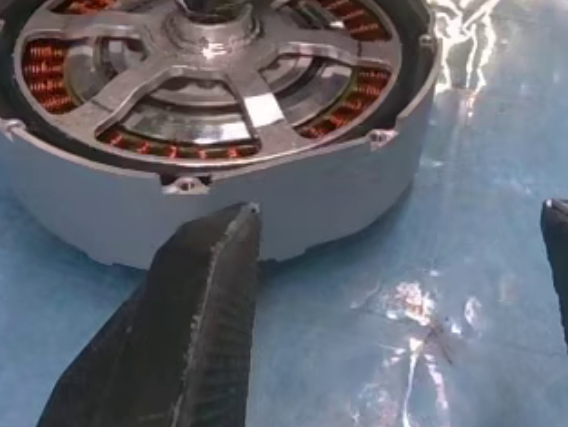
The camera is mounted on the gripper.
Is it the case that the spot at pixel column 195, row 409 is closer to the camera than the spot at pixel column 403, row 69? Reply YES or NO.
YES
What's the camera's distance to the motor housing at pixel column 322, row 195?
About 5.1 in
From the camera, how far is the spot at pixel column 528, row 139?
About 6.7 in
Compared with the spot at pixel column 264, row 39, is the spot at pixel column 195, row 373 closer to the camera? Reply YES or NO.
YES
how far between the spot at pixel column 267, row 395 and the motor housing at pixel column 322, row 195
About 1.4 in
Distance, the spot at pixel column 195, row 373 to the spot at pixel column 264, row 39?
About 3.5 in
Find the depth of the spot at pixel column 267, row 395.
About 5.0 in
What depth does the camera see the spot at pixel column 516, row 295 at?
About 5.5 in
